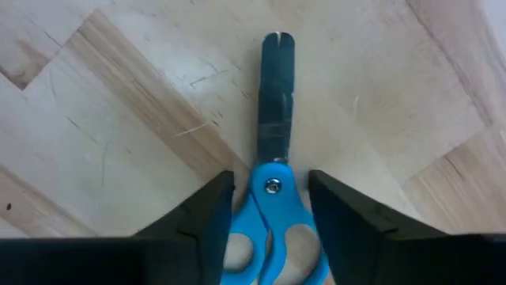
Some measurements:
[request] Which way, and how far, should the hand shift sideways to be centered on the blue scissors near (273, 210)?
[reply] 0.1 in left
